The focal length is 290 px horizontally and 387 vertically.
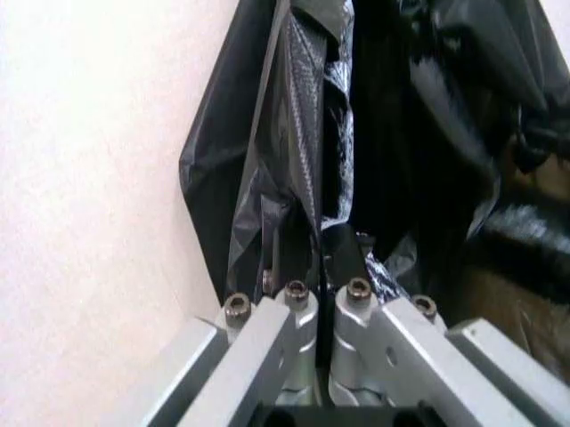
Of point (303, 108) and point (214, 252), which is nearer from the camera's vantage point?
point (303, 108)

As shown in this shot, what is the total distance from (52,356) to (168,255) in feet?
0.423

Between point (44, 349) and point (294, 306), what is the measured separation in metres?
0.288

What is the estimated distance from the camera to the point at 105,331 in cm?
27.3

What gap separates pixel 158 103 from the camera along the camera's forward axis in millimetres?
227

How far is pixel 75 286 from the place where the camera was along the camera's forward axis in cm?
25.2

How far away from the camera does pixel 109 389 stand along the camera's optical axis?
29.3 cm

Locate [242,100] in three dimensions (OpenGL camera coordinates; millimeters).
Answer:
(-31, 66, -221)

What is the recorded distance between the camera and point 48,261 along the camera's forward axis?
0.787 feet

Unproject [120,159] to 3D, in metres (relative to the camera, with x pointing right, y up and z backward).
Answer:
(-0.132, 0.033, -0.232)

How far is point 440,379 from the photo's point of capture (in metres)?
0.063

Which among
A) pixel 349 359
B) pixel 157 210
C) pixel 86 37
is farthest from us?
pixel 157 210

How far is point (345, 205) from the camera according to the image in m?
0.127

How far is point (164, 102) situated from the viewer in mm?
229

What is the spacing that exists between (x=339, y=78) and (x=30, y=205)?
0.249 m

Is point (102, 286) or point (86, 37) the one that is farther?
point (102, 286)

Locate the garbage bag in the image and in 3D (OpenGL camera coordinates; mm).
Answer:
(303,115), at (8, 28, -110)

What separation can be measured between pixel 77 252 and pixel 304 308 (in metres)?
0.237
